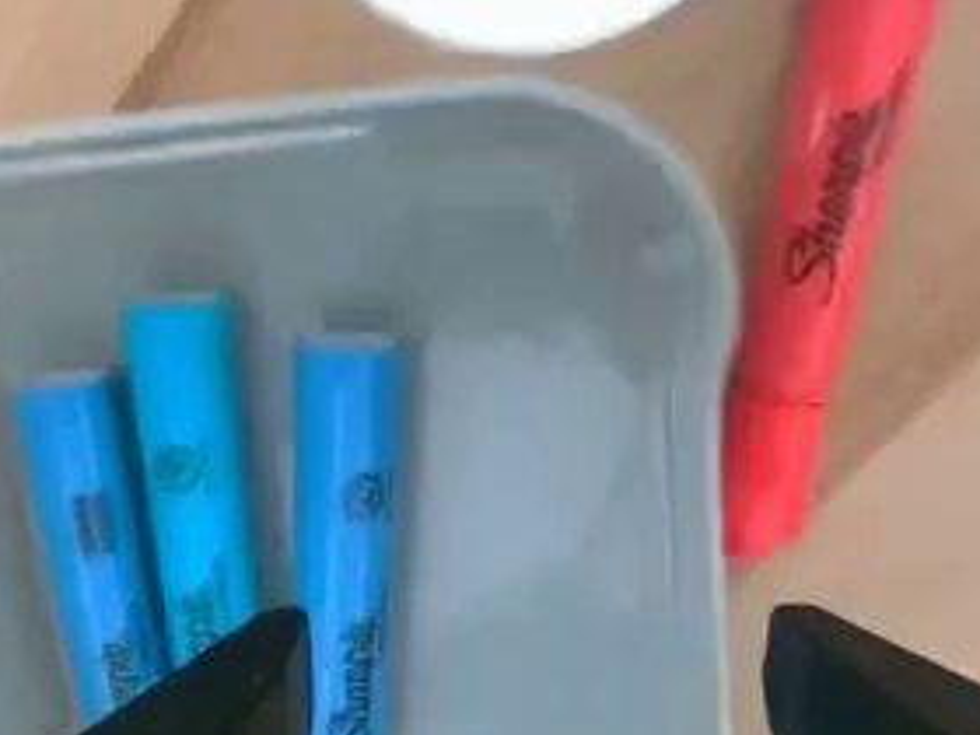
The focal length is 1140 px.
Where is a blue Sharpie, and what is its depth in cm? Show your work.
Position in the image: (183, 323)
Endpoints: (143, 485), (248, 474)
Size in the image = √((248 − 143)² + (485 − 474)²) = 106 px
Actual size ≈ 1.8 cm
Distance from the camera = focal length × actual size ÷ size in the image = 1140 × 1.8 ÷ 106 = 19.4 cm
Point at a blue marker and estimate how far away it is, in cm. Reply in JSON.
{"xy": [348, 365], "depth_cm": 18.6}
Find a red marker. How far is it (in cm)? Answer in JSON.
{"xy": [845, 120], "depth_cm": 16.3}
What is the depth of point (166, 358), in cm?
19.0
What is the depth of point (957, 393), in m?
0.189
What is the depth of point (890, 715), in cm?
8.3
